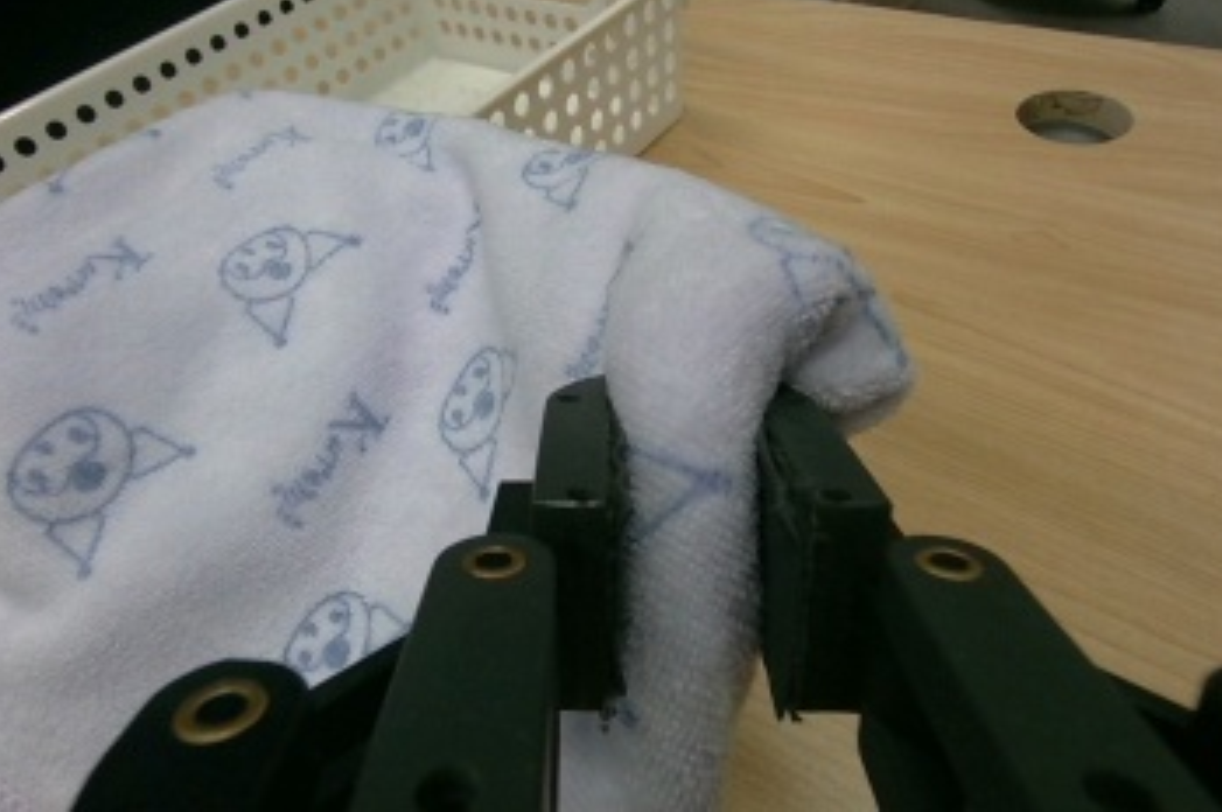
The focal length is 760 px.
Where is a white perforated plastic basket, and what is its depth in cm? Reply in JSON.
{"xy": [411, 40], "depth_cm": 47.5}
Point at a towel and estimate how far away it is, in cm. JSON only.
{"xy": [218, 362], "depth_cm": 14.3}
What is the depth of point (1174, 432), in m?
0.242
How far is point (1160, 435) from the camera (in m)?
0.242
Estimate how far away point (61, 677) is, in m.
0.114
